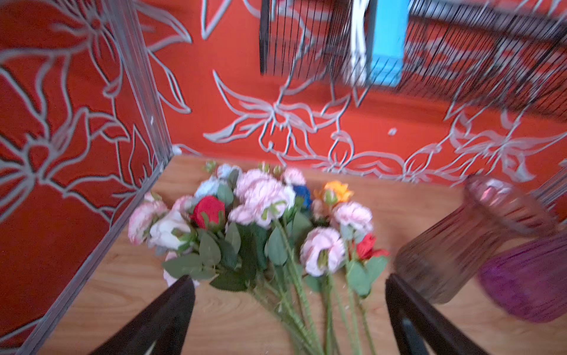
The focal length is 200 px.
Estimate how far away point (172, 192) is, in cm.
46.6
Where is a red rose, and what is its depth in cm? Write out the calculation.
Position in the image: (207, 212)
Endpoints: (194, 209), (224, 216)
Size in the image = √((224 − 194)² + (216 − 209)²) = 31 px
True size ≈ 5.2 cm
Distance = focal length × true size ÷ size in the image = 200 × 5.2 ÷ 31 = 33.5 cm
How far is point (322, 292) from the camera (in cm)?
35.2
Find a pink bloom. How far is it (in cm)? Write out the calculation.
Position in the image: (323, 238)
Endpoints: (300, 256), (344, 245)
Size in the image = √((344 − 300)² + (256 − 245)²) = 45 px
True size ≈ 7.7 cm
Distance = focal length × true size ÷ size in the image = 200 × 7.7 ÷ 45 = 34.2 cm
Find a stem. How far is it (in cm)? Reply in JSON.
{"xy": [361, 307], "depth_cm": 34.2}
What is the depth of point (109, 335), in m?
0.276
